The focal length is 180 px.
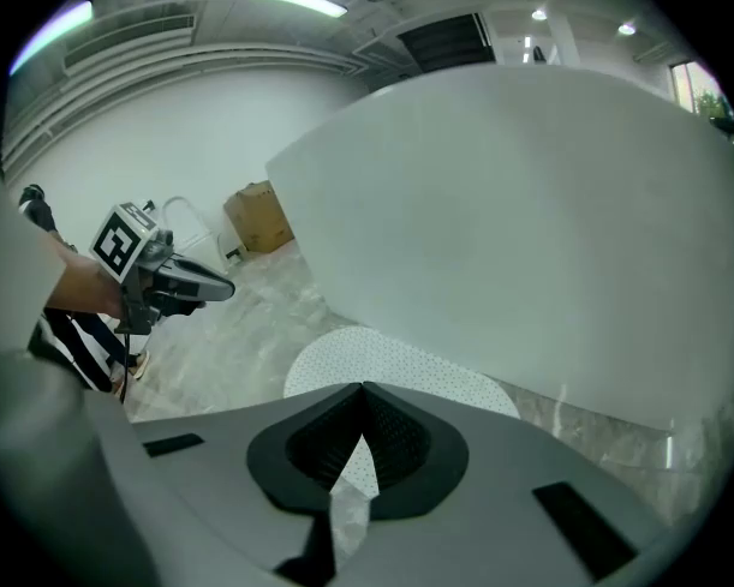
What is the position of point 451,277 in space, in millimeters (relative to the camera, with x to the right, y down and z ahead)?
(154, -28, 316)

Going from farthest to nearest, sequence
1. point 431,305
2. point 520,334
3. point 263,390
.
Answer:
point 263,390
point 431,305
point 520,334

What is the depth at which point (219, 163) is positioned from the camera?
1.54m

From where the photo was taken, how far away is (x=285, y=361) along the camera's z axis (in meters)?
0.59

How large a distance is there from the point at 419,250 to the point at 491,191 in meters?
0.16

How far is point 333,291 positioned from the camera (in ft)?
2.08

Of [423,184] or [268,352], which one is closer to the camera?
[423,184]

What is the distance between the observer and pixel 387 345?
1.844 feet

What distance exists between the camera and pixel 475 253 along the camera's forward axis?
0.851 feet

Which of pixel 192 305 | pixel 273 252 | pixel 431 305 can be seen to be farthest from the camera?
pixel 273 252

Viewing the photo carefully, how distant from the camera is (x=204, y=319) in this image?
0.99m

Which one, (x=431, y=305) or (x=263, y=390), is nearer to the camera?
(x=431, y=305)

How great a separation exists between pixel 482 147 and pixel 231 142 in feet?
9.48

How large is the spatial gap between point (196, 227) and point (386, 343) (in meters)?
2.13

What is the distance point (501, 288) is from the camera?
26.4 centimetres

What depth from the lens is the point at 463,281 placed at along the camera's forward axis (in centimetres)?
30.4

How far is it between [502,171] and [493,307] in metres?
0.23

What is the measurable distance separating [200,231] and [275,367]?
5.955 ft

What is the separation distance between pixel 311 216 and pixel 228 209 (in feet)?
6.76

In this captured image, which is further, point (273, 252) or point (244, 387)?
point (273, 252)

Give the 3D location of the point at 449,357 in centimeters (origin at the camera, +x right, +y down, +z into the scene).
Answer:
(22.6, 17.3, 45.8)

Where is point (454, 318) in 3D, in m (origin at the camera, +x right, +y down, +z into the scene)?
(0.189, 0.055, 0.370)

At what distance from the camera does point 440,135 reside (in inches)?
6.97
